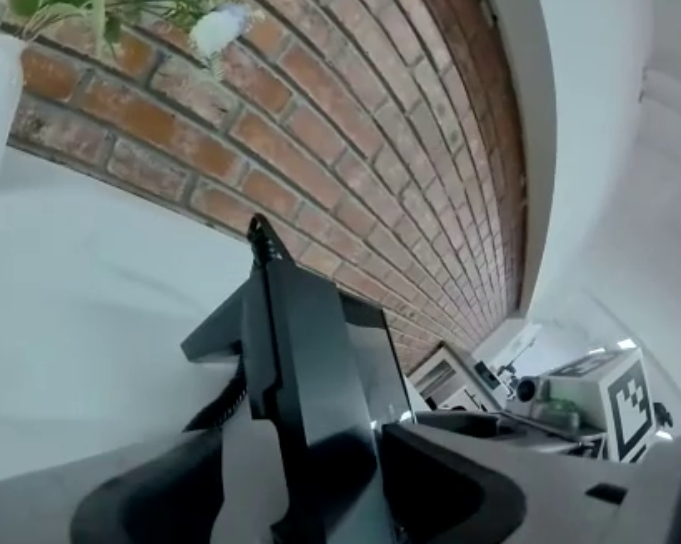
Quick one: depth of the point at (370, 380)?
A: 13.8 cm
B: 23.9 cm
A
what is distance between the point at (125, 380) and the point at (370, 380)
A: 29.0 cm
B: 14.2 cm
B
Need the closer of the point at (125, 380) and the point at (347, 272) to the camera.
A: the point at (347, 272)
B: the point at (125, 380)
B
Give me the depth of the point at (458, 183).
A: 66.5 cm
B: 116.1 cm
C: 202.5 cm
A
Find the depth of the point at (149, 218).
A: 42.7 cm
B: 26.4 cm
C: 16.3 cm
B
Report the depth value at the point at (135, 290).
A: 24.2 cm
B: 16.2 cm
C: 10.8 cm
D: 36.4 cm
B
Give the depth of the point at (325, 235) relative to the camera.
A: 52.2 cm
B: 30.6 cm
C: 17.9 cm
A
